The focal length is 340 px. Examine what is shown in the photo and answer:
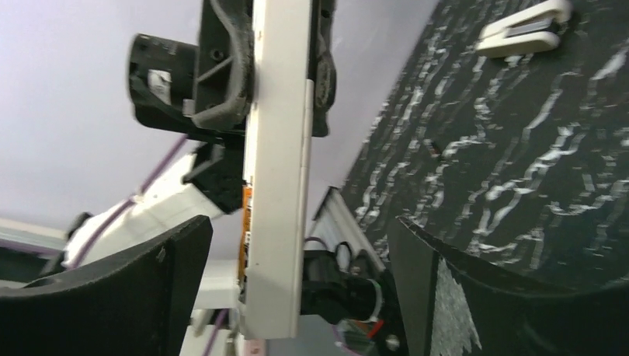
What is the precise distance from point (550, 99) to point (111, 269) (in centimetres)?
43.8

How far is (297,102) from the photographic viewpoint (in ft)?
0.41

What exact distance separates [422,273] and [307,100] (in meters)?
0.07

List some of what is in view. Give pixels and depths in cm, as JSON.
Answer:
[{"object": "batteries", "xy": [247, 226], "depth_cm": 12.6}]

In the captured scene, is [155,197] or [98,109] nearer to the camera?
[155,197]

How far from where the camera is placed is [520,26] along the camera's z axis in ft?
1.34

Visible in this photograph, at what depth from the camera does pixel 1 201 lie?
2.057ft

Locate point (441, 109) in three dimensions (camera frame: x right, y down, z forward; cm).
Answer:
(20.1, -10.9, 53.3)

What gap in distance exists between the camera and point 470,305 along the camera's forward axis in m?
0.07

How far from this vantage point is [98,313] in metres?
0.07

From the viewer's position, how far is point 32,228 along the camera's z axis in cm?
65.2

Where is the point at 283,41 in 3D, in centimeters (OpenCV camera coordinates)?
(-1.1, -5.0, 12.3)

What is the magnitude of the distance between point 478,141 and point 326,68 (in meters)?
0.38

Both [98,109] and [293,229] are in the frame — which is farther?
[98,109]

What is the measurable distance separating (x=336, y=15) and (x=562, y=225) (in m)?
0.51

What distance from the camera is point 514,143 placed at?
1.294 feet

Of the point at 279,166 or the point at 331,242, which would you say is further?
the point at 331,242

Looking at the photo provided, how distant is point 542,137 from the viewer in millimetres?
365
